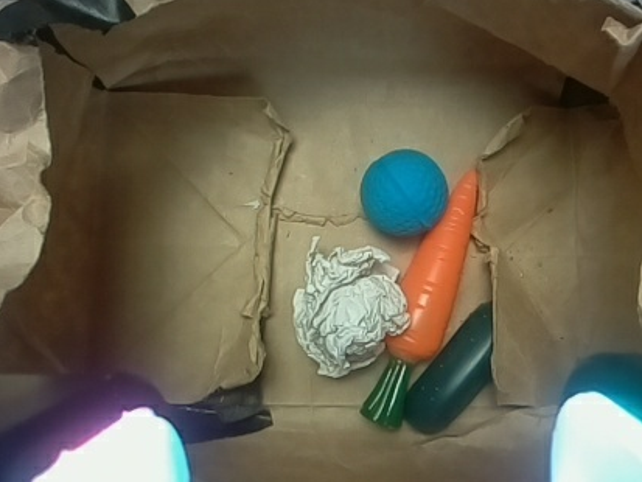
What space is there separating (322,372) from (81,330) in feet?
0.362

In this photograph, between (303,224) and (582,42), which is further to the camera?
(303,224)

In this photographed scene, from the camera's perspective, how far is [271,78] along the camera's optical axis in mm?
254

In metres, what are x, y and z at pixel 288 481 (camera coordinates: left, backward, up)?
(0.014, -0.214, -0.100)

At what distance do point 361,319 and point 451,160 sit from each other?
9.6 cm

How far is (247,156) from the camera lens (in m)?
0.251

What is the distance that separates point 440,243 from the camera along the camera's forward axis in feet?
0.763

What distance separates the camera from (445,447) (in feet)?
0.769

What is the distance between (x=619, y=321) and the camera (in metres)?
0.219

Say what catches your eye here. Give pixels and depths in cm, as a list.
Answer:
- orange carrot (436,268): 23.0 cm
- blue ball (406,190): 21.8 cm

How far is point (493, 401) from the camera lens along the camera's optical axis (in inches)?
9.39

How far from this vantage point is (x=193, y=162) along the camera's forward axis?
253 mm

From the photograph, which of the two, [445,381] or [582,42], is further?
[445,381]

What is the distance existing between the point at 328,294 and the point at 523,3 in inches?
5.27

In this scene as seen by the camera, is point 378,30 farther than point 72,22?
Yes

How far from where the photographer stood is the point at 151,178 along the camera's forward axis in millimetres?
253

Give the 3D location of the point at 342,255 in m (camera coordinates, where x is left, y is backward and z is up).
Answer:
(-0.009, -0.227, -0.007)

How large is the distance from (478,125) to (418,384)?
129 millimetres
